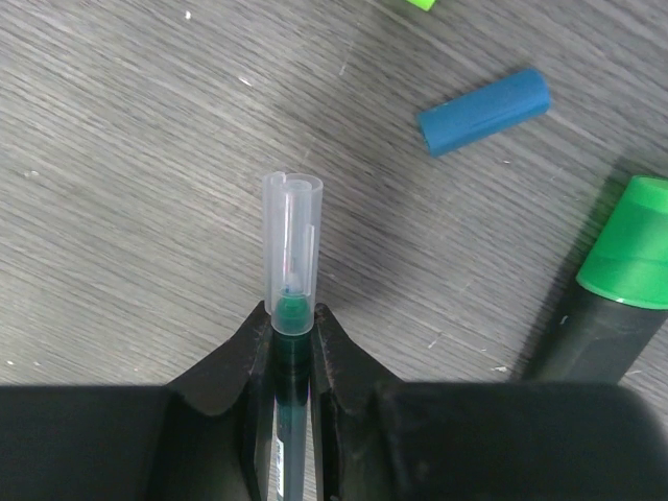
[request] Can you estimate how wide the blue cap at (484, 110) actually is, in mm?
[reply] 12 mm.
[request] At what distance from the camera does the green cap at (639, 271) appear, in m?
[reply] 0.122 m.
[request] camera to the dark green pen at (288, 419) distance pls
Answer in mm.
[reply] 119 mm.
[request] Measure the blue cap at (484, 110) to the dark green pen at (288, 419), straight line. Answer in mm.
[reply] 94 mm.
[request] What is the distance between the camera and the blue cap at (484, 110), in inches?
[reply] 4.5 in.
